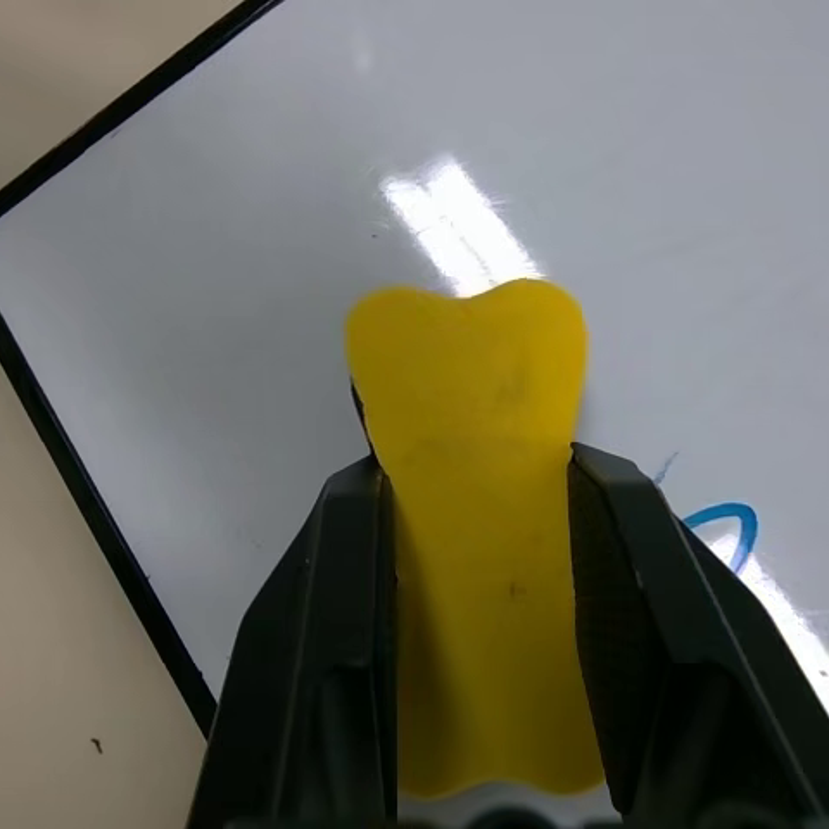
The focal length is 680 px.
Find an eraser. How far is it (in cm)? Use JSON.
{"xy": [477, 520], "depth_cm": 9.1}
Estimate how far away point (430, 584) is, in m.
0.090
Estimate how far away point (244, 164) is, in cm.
13.0
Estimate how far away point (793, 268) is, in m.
0.115
